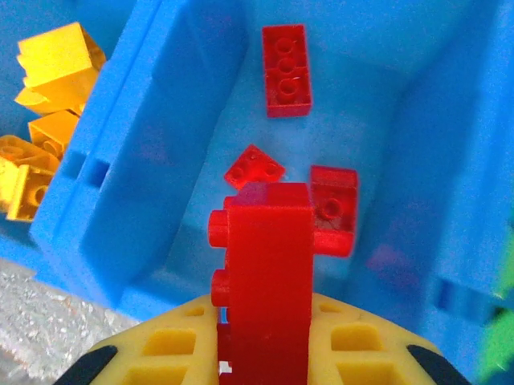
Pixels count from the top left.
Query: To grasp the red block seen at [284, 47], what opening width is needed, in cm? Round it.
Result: 3 centimetres
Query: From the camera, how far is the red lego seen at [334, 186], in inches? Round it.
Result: 8 inches
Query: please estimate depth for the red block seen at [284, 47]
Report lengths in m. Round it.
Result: 0.23 metres
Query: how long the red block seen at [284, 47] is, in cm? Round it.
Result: 7 centimetres
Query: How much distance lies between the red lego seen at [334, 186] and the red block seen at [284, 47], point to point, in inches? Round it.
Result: 4 inches
